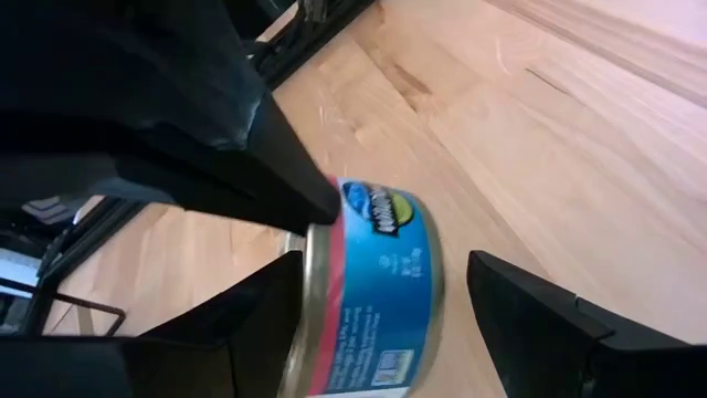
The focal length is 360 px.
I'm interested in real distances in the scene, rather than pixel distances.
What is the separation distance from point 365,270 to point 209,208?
0.140 ft

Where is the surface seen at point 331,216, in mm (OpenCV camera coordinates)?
(-7, 4, 97)

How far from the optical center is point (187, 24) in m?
0.067

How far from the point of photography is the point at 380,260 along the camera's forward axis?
0.097 meters

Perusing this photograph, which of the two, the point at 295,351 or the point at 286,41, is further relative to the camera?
the point at 286,41

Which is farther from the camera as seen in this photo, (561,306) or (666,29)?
(666,29)

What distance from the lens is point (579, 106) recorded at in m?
0.184

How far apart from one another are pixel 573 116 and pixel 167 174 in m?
0.190

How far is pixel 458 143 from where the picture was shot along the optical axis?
219mm

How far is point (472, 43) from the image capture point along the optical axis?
10.16 inches

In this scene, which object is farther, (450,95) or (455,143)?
(450,95)

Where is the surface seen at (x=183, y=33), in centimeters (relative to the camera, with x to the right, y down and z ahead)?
(-3.2, -3.1, 6.6)

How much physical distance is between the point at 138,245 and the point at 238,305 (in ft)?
1.370

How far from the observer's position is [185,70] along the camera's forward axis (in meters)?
0.065

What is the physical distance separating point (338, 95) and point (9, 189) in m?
0.278

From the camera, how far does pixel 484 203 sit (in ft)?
0.617

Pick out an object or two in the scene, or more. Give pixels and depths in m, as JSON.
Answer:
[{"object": "blue-labelled tin", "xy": [380, 275], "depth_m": 0.095}]

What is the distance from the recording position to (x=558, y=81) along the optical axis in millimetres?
200
